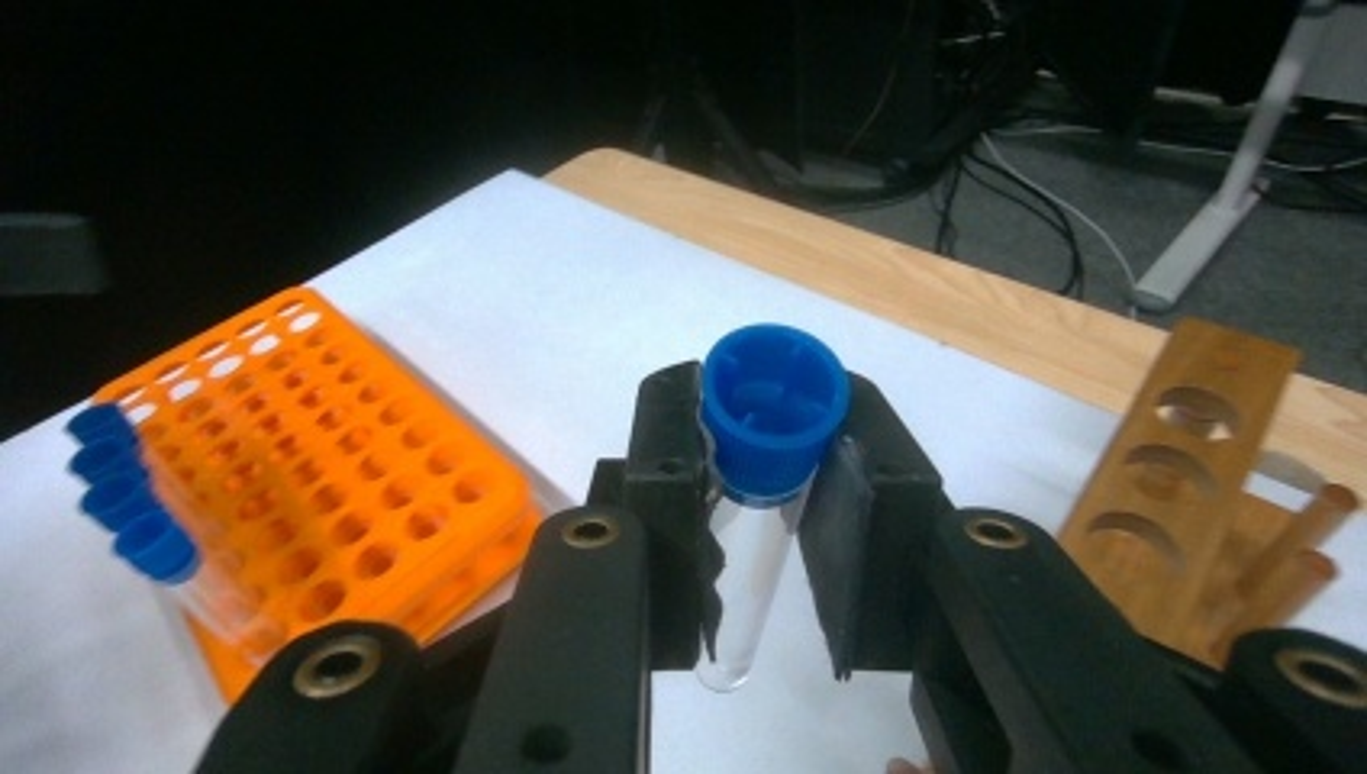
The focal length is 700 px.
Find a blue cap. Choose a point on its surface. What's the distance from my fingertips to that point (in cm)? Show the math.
Where the fingertips would meet: pixel (737, 427), depth ≈ 11.2 cm
Blue cap: pixel (153, 543), depth ≈ 20.1 cm
Forward = object depth - fingertip depth = 20.1 - 11.2 = 8.9 cm
Right of the fingertips ≈ -16.2 cm
Down from the fingertips ≈ 3.9 cm
Distance = sqrt(forward^2 + right^2 + down^2) = sqrt(8.9^2 + (-16.2)^2 + 3.9^2) = 18.9 cm
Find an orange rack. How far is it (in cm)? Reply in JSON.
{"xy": [353, 507], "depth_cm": 28.4}
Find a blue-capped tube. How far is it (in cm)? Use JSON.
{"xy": [775, 378], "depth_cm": 7.6}
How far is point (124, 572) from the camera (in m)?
0.339
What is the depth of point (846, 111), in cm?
147.4
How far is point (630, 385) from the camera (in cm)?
38.7
